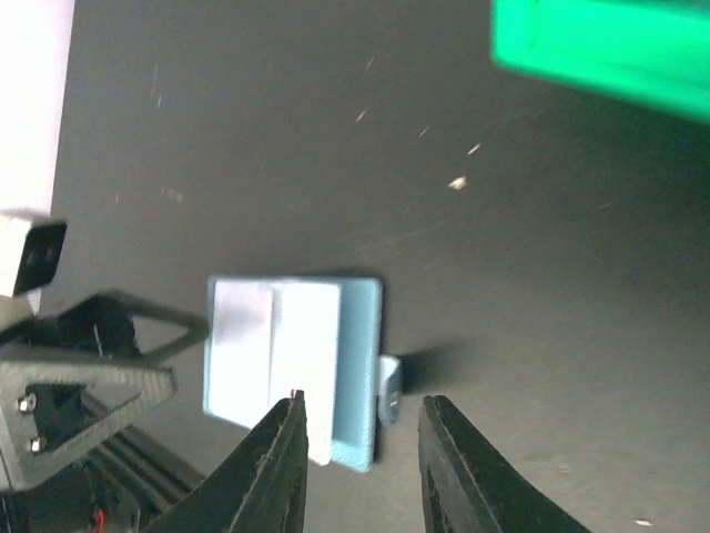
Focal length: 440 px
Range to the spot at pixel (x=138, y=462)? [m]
The camera depth at the spot at pixel (x=138, y=462) is 0.39 m.

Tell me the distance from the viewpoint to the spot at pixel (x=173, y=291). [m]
By my estimate, the spot at pixel (x=173, y=291) is 0.37 m from the camera.

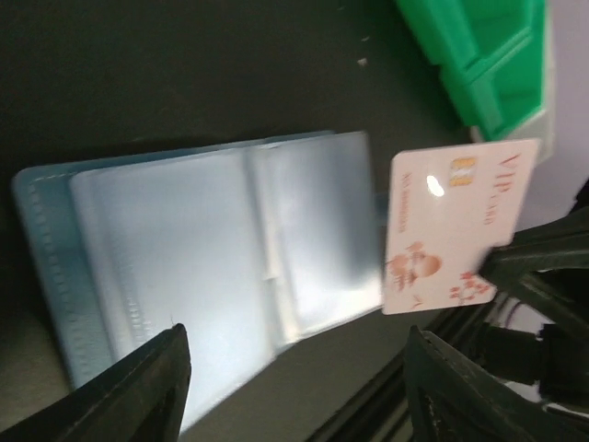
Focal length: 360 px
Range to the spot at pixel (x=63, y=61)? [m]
The camera depth at the spot at pixel (x=63, y=61) is 0.11 m.

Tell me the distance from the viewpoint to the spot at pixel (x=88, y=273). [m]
By my estimate, the spot at pixel (x=88, y=273) is 0.11 m from the camera.

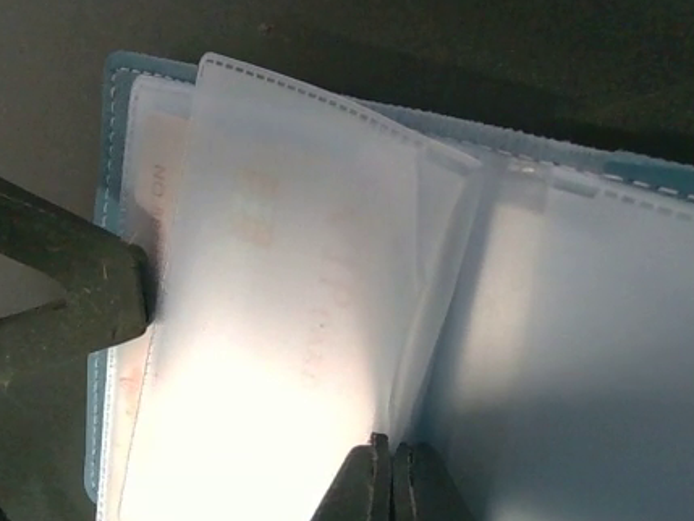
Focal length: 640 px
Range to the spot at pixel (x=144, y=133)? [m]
The camera depth at the spot at pixel (x=144, y=133) is 0.12 m.

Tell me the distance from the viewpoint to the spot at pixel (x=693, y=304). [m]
By my estimate, the spot at pixel (x=693, y=304) is 0.07 m from the camera.

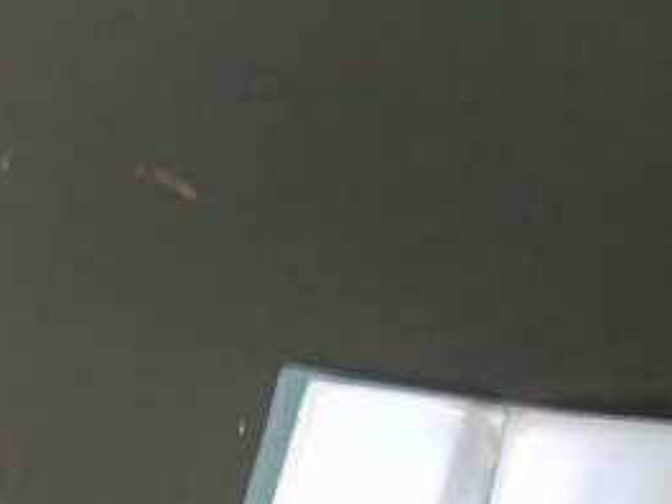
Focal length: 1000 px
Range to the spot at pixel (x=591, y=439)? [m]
The camera depth at the spot at pixel (x=591, y=439) is 0.23 m.

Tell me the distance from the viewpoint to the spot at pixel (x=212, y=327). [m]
By my estimate, the spot at pixel (x=212, y=327) is 0.36 m from the camera.

